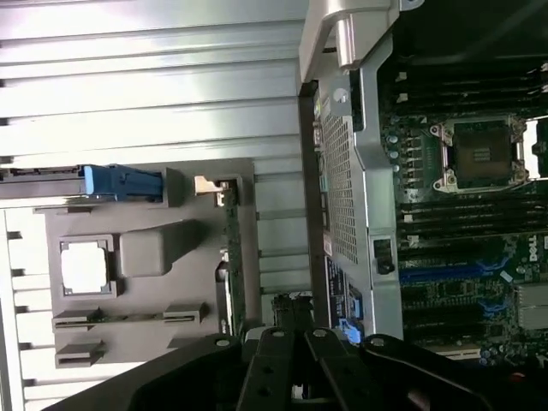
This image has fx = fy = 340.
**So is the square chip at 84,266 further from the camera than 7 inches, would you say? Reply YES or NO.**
YES.

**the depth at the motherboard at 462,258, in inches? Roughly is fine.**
13 inches.

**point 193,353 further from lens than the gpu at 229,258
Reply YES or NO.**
NO.

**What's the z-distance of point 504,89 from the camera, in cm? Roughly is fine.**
33 centimeters.

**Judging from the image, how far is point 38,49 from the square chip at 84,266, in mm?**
235 millimeters.

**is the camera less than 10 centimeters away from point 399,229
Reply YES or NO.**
NO.

